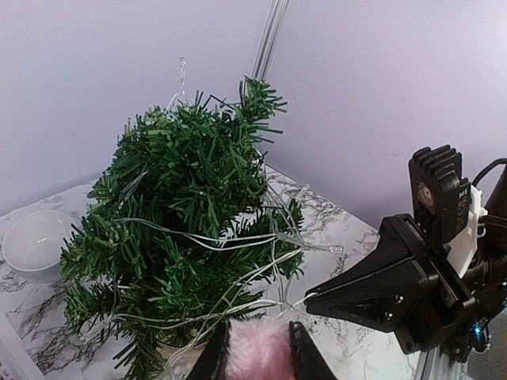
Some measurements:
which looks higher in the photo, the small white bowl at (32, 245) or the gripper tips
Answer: the small white bowl at (32, 245)
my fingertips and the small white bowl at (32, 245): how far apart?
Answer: 0.391 meters
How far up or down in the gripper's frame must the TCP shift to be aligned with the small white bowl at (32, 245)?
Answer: 0.102 meters down
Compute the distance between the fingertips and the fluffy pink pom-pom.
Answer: 0.017 meters
